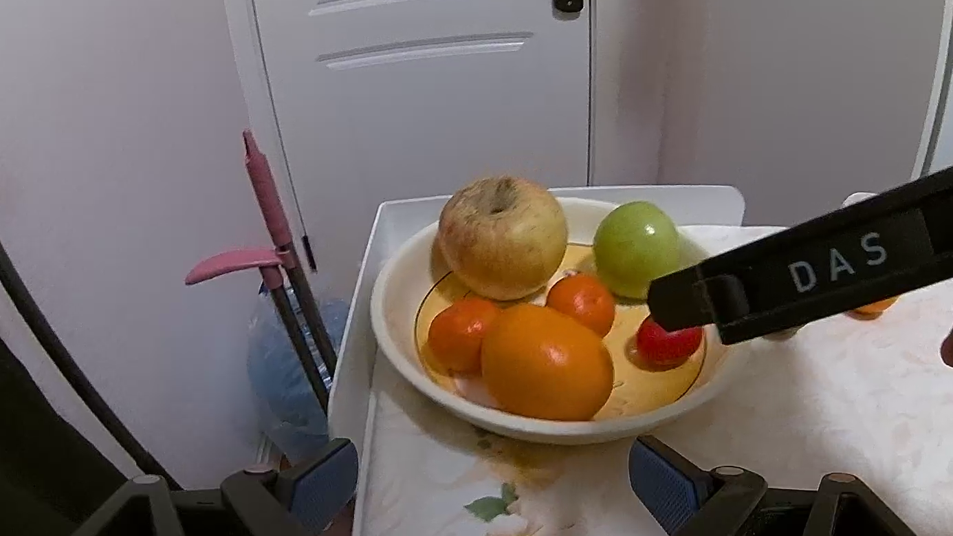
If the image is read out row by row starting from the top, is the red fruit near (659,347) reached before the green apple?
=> No
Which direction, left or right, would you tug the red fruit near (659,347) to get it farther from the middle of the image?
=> Right
